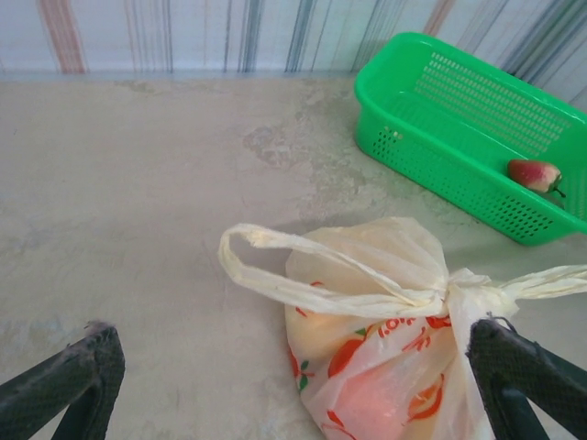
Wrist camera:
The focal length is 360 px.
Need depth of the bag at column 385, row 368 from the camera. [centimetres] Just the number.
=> 26.9
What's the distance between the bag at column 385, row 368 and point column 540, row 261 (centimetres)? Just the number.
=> 35.7
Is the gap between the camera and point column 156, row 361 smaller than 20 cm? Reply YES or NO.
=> NO
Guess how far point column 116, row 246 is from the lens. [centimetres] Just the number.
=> 37.1
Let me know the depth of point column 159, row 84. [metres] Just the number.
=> 0.526
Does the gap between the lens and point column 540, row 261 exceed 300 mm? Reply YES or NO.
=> YES
